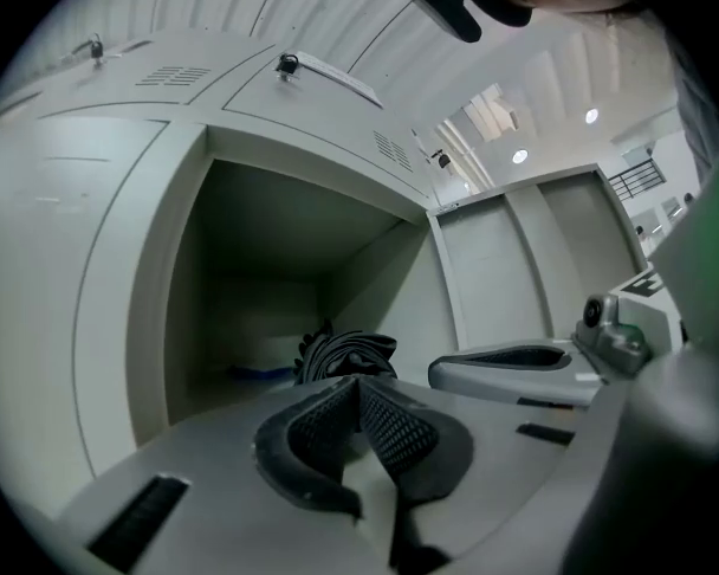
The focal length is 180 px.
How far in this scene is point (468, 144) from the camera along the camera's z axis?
3.219m

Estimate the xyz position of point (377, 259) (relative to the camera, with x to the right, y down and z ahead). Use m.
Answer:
(0.033, -0.050, 0.316)

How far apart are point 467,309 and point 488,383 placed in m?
0.131

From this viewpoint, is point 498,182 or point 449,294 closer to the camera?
point 449,294

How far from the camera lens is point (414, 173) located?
23.6cm

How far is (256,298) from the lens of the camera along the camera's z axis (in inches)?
16.06

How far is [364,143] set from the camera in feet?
0.590

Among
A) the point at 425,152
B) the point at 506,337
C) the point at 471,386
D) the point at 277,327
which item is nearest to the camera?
the point at 471,386

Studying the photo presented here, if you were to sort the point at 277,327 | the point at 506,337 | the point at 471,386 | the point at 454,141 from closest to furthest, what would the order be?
the point at 471,386 → the point at 506,337 → the point at 277,327 → the point at 454,141

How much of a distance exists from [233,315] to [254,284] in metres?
0.093

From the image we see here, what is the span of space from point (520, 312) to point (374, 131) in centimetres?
29.6

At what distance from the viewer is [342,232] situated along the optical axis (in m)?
0.288

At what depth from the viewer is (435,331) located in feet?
0.691

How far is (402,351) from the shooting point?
253 mm

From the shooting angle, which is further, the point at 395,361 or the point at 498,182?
the point at 498,182

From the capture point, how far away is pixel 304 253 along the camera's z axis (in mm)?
339

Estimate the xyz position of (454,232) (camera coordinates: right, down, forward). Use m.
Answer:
(0.120, -0.070, 0.206)

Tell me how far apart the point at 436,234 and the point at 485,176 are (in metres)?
6.184

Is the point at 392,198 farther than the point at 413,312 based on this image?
No

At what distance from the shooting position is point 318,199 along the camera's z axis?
0.683ft

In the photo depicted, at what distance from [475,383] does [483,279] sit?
0.473 feet

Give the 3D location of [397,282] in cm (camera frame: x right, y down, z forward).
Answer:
(6.0, -0.8, 27.4)

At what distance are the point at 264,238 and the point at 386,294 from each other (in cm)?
22.2
